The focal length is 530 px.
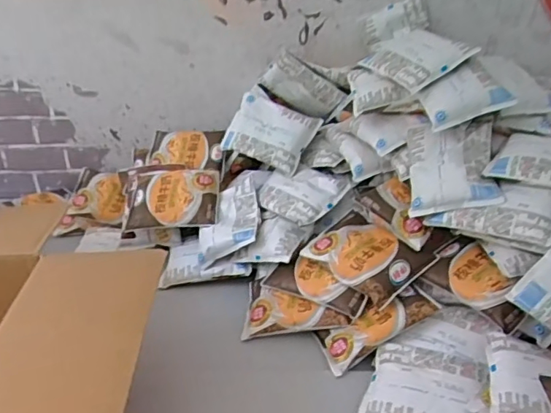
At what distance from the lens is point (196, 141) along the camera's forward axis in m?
0.799

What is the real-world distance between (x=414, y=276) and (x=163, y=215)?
0.337 metres

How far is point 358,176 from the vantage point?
688 millimetres

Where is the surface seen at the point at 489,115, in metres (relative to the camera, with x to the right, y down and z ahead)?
(0.246, -0.104, 0.607)

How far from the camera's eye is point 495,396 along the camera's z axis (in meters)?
0.459

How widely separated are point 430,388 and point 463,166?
9.28 inches

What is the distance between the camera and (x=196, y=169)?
2.480 ft

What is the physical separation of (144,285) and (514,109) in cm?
45.1

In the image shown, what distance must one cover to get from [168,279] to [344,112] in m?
0.336

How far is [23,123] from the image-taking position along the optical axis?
88.4 centimetres

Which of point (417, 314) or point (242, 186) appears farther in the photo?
point (242, 186)

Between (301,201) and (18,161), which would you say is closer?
(301,201)

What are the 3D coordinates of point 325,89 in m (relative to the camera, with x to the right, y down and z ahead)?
(0.070, -0.163, 0.740)

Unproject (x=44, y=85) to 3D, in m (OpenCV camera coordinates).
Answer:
(-0.369, -0.194, 0.848)

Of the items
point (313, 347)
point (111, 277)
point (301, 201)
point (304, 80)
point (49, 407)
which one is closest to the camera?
point (49, 407)

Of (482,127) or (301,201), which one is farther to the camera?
(301,201)

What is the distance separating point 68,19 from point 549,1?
2.306ft

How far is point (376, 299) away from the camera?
1.852ft

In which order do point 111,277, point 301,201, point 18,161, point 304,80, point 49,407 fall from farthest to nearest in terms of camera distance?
point 18,161, point 304,80, point 301,201, point 111,277, point 49,407

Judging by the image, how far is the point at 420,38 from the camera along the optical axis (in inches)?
25.99

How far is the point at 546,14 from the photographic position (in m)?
0.751

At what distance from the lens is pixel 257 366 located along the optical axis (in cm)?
57.4

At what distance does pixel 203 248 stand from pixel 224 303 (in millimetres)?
76
